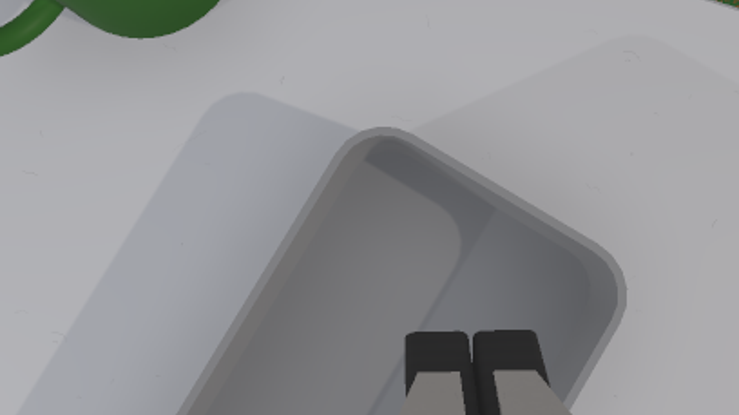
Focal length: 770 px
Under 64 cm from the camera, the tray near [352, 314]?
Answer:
Yes
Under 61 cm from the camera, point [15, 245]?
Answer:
Yes
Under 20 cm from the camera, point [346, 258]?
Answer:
No
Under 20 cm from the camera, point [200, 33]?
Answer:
No
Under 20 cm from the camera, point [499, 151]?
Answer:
No
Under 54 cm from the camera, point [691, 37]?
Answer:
Yes
